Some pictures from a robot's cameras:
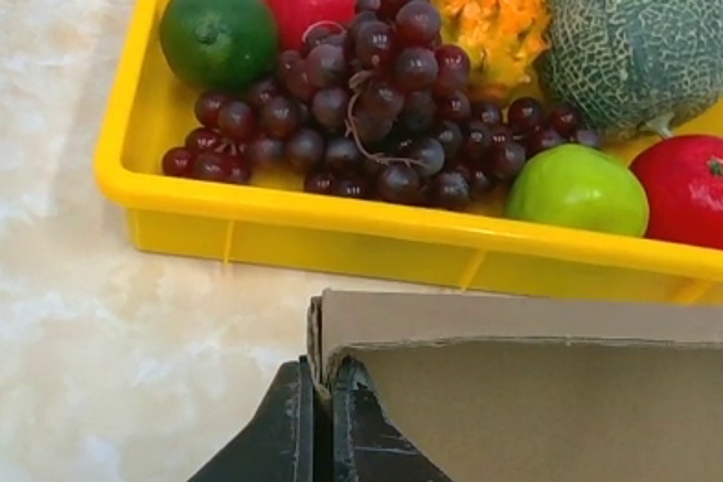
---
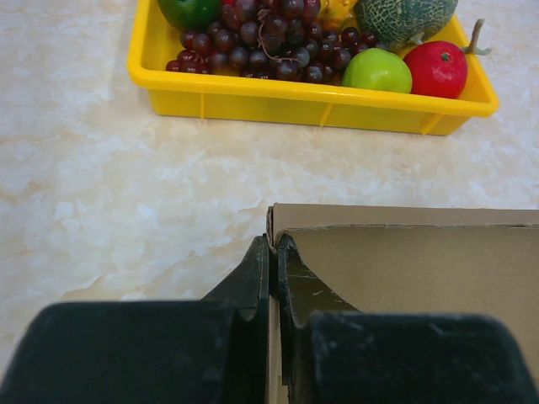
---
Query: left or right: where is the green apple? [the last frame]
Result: right
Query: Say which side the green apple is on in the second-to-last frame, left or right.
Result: right
